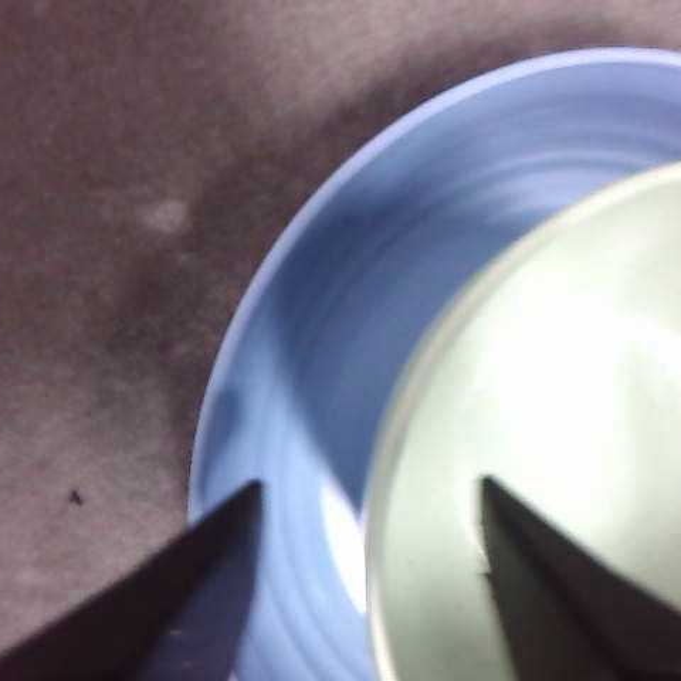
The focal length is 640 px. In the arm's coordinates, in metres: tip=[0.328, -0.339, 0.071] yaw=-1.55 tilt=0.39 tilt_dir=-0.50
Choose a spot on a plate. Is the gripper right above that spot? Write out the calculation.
Plate: at (322, 327)
Going straight down, the gripper lands at: (379, 496)
Error right in the image ≈ -0.007 m
Error up in the image ≈ 0.032 m
Image right, in the arm's axes = (cos(yaw), sin(yaw)) = (cos(-1.55), sin(-1.55)) = (0.021, -1.000)
Image up, in the arm's axes = (-sin(yaw), cos(yaw)) = (1.000, 0.021)
Move = error right × image right + error up × image up = -0.007 × (0.021, -1.000) + 0.032 × (1.000, 0.021) = (0.032, 0.008) m
New position = tip + move = (0.328, -0.339) + (0.032, 0.008) = (0.360, -0.331) m
Length of the move = √(0.032² + 0.008²) = 0.033 m
Lined up (within 0.02 m)? 0.033 ≥ 0.02, so no
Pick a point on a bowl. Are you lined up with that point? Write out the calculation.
Bowl: at (619, 426)
Going straight down, the gripper lands at: (379, 496)
Error right in the image ≈ 0.072 m
Error up in the image ≈ 0.006 m
Image right, in the arm's axes = (cos(yaw), sin(yaw)) = (cos(-1.55), sin(-1.55)) = (0.021, -1.000)
Image up, in the arm's axes = (-sin(yaw), cos(yaw)) = (1.000, 0.021)
Move = error right × image right + error up × image up = 0.072 × (0.021, -1.000) + 0.006 × (1.000, 0.021) = (0.008, -0.072) m
New position = tip + move = (0.328, -0.339) + (0.008, -0.072) = (0.336, -0.411) m
Length of the move = √(0.008² + (-0.072)²) = 0.072 m
Lined up (within 0.02 m)? 0.072 ≥ 0.02, so no
